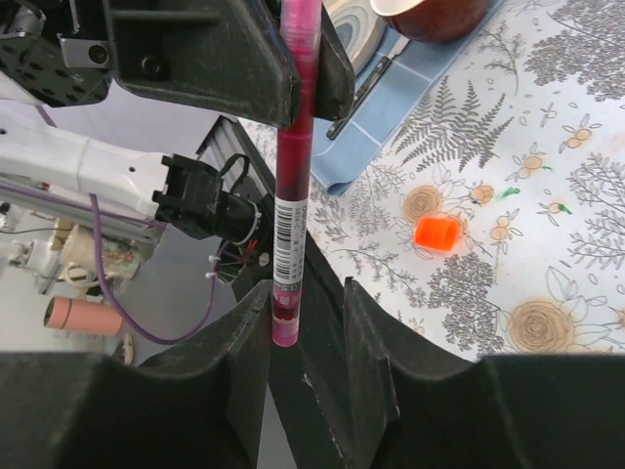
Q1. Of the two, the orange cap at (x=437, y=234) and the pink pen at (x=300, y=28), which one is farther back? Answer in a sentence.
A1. In terms of distance to the camera, between the orange cap at (x=437, y=234) and the pink pen at (x=300, y=28) the larger belongs to the orange cap.

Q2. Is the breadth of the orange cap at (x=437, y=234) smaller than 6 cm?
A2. yes

